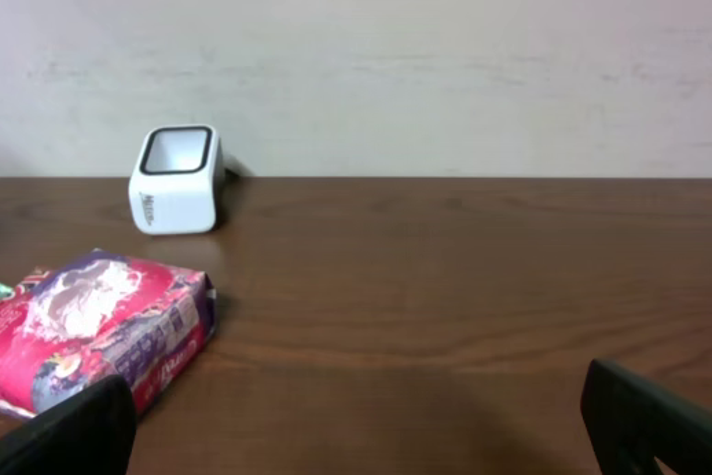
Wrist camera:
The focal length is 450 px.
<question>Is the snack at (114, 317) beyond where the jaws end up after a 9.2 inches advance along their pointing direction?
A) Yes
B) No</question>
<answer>B)</answer>
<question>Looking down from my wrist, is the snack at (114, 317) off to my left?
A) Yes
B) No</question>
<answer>A)</answer>
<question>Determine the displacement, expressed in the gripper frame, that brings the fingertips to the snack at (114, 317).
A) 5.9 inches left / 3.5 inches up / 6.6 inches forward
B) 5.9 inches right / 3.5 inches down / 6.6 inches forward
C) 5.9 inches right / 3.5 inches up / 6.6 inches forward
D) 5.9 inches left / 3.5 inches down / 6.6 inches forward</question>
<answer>D)</answer>
